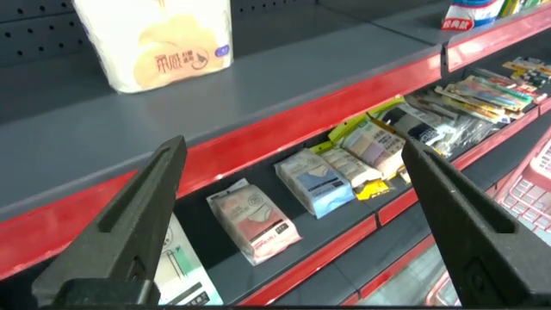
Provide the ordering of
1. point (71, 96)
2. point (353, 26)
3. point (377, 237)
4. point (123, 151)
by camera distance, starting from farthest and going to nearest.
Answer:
point (377, 237)
point (353, 26)
point (71, 96)
point (123, 151)

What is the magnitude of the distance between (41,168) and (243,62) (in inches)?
10.51

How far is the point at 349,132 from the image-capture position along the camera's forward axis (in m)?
0.870

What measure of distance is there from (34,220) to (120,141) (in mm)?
94

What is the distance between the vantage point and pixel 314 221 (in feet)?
2.286

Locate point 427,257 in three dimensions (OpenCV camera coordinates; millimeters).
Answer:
(617, 401, 1143)

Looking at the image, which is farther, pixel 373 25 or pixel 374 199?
pixel 374 199

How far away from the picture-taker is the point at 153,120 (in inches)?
11.92

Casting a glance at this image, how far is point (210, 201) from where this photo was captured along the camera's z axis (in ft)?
2.424

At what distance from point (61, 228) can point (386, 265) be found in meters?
1.023

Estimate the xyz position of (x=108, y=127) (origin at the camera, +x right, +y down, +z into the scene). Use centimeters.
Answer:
(-17.7, -3.3, 29.5)

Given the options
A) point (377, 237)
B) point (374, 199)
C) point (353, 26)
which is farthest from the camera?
point (377, 237)

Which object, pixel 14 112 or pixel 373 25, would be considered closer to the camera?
pixel 14 112

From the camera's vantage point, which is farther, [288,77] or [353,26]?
[353,26]

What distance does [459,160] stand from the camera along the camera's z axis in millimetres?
834

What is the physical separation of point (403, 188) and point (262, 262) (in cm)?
43.0

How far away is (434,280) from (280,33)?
43.20 inches

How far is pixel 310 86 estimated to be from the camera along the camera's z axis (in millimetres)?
340

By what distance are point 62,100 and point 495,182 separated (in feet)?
5.044

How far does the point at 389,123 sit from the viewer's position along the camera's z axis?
0.846 m

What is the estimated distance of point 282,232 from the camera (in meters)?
0.637

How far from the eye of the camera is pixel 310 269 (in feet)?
2.136

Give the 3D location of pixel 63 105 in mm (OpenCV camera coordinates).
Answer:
(-251, -64, 330)
